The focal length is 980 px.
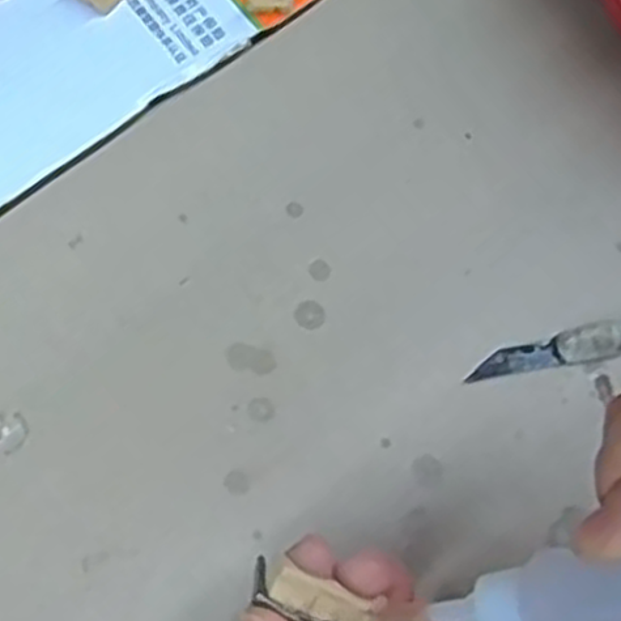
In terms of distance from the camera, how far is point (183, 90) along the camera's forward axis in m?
0.36

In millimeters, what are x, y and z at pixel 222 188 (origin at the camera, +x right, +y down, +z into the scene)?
(-32, -45, 357)

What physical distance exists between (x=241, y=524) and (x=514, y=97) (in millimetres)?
188

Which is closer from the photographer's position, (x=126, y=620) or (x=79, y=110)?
(x=126, y=620)

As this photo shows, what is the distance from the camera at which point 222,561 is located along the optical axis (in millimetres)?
320

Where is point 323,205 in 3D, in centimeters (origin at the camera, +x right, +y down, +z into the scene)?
(0.4, -3.8, 36.0)

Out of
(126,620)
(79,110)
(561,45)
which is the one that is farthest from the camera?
(561,45)

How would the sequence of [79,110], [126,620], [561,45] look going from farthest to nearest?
[561,45] → [79,110] → [126,620]

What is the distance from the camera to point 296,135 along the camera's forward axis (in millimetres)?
366

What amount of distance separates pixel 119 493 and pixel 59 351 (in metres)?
0.05

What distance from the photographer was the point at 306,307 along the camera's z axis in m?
0.35

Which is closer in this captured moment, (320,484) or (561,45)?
(320,484)

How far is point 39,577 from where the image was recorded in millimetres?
317

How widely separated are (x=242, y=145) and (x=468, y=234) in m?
0.09

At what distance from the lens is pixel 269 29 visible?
14.22 inches

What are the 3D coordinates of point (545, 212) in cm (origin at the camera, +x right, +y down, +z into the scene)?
(8.4, -3.6, 36.3)

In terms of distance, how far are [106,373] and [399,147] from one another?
0.14 meters

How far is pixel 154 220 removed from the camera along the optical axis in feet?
1.16

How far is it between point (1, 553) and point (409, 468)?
0.14 meters

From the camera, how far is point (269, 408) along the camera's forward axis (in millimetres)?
336

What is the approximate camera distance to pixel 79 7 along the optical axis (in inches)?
14.16

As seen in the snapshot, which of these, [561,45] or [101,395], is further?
[561,45]

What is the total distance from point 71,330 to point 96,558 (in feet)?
0.25
